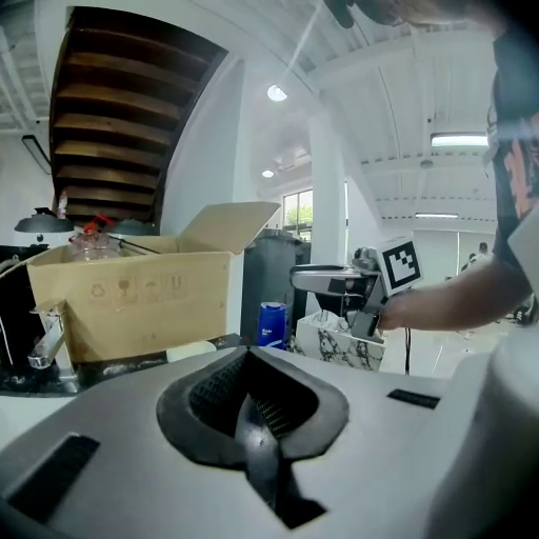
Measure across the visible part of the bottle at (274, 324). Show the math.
Real size: about 5.5 cm
Edge pixels: (258, 323), (285, 325)
Size in the image = sqrt((285 - 258)^2 + (325 - 323)^2) = 27 px
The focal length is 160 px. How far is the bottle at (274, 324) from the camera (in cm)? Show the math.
Distance = focal length * real size / size in the image = 160 * 5.5 / 27 = 32.6 cm
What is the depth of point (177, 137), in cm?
124.3
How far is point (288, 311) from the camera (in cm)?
128.7
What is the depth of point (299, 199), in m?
6.44
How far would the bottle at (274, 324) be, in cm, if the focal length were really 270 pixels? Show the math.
Distance = focal length * real size / size in the image = 270 * 5.5 / 27 = 55.0 cm
